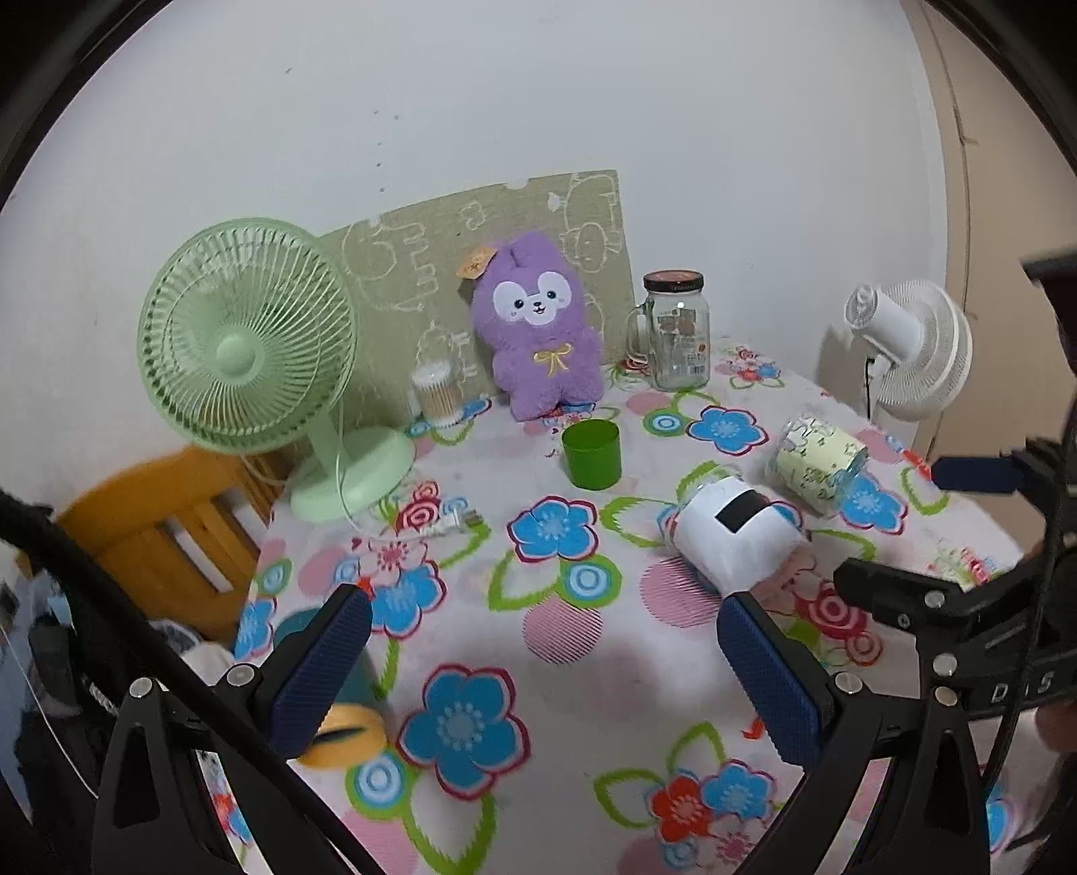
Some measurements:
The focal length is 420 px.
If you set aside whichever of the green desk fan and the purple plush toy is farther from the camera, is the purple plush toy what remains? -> No
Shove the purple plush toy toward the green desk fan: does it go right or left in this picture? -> Left
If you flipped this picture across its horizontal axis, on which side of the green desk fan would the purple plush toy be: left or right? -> Right
